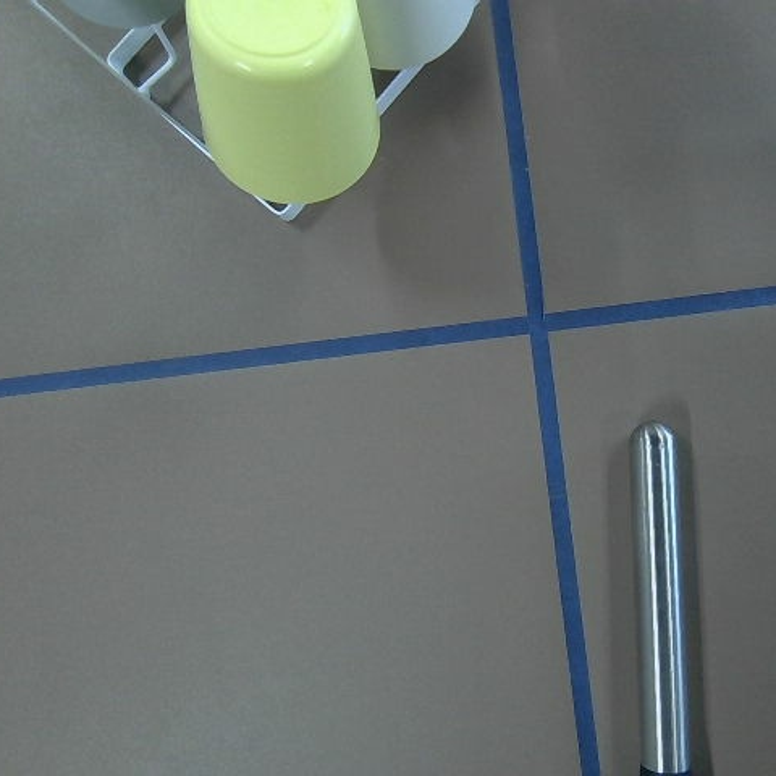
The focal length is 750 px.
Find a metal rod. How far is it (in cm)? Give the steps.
Position in the image: (655, 456)
Edges: (638, 599), (681, 597)
Size in pixels = √((681 - 638)² + (599 - 597)²) = 43 px
Real size ≈ 2.1 cm
Distance from the camera = focal length × real size / size in pixels = 750 × 2.1 / 43 = 36.6 cm
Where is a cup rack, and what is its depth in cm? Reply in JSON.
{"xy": [134, 41], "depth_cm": 40.8}
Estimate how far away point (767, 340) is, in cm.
40.0
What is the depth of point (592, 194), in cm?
40.6
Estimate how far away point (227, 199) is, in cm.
41.3
